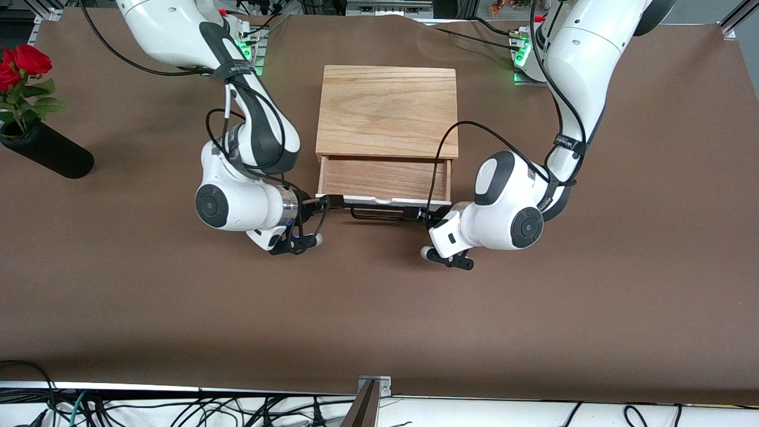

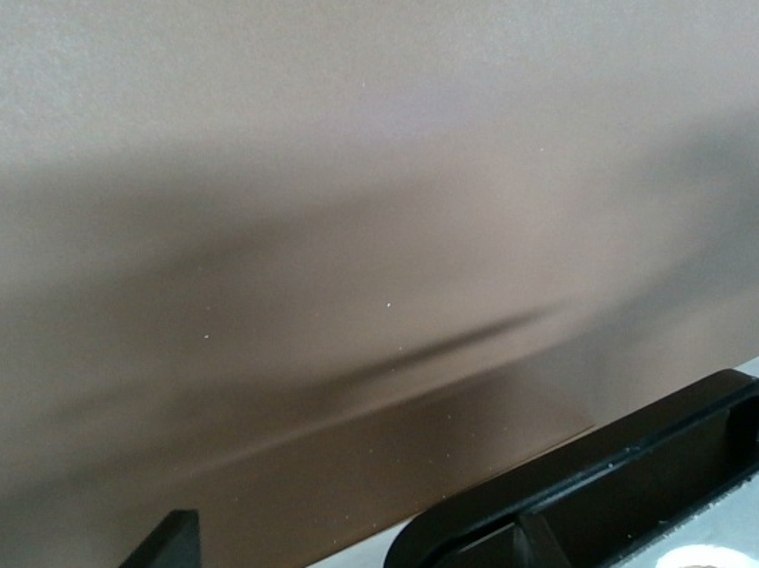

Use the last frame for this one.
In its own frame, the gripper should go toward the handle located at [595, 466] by 3.0 in right and 0.6 in up.
